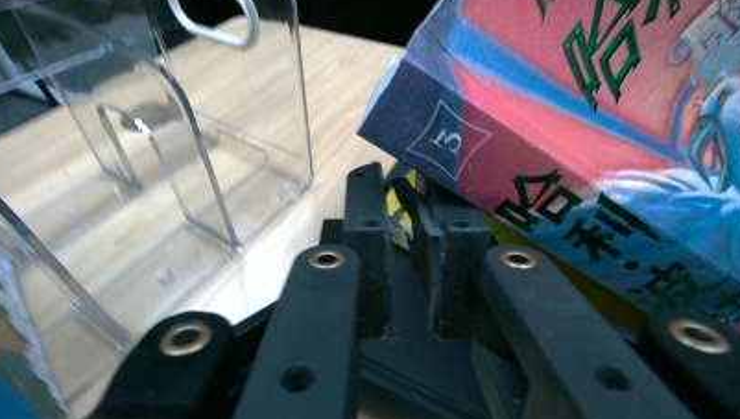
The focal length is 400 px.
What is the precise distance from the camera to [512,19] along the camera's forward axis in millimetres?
93

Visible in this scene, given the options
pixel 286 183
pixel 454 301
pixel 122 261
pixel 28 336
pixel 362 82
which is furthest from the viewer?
pixel 362 82

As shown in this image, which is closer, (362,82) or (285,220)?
(285,220)

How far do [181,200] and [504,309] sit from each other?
23.5 cm

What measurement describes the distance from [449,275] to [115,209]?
0.913 feet

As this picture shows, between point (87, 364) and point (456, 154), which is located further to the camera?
point (87, 364)

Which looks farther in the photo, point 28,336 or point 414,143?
point 28,336

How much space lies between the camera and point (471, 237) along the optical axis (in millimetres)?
85

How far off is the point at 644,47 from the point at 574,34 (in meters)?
0.019

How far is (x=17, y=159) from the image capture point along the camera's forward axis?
0.318 meters

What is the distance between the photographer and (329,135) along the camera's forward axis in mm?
354

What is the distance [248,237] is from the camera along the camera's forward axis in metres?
0.269

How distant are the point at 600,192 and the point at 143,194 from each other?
0.297 meters

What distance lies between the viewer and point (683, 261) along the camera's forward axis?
0.100 metres

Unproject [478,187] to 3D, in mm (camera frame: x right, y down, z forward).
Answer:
(26, -5, 94)

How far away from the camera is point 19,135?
1.112ft

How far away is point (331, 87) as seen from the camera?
41.4cm

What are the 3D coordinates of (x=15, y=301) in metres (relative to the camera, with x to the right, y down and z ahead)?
(-0.199, 0.052, 0.225)

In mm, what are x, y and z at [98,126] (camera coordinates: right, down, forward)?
(-178, -55, 262)

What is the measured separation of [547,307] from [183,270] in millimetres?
236

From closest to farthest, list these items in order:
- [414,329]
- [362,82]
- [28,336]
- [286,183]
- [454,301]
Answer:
[454,301] < [414,329] < [28,336] < [286,183] < [362,82]

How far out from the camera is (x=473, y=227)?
85 mm

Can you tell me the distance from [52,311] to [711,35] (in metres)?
0.313
